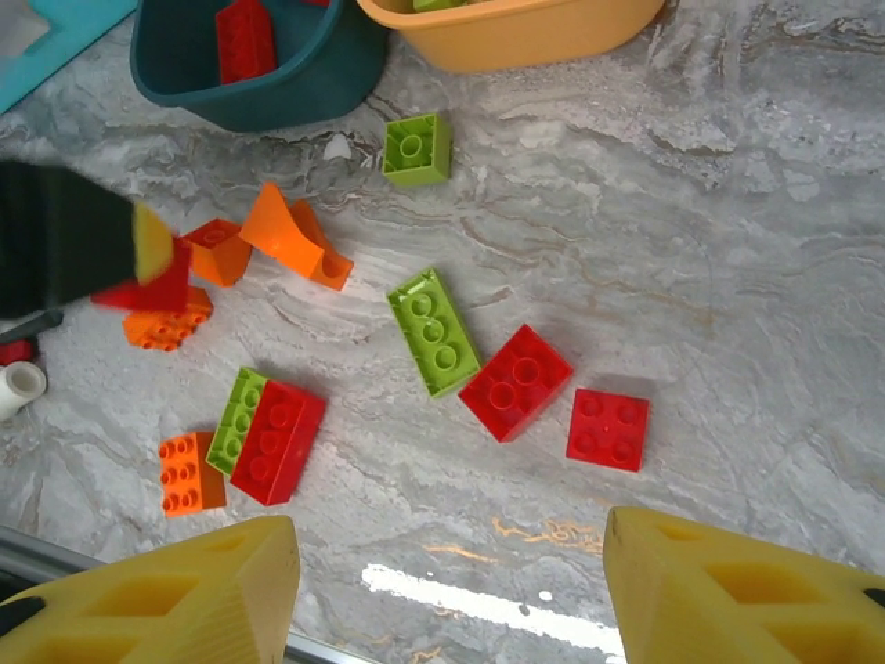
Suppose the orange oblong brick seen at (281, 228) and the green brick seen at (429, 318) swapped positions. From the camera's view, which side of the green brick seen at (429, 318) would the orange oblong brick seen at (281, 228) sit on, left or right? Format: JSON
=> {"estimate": "right"}
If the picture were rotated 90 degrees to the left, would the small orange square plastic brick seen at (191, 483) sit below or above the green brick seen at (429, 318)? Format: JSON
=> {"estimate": "below"}
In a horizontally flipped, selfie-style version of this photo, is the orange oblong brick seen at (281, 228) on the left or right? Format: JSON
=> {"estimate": "right"}
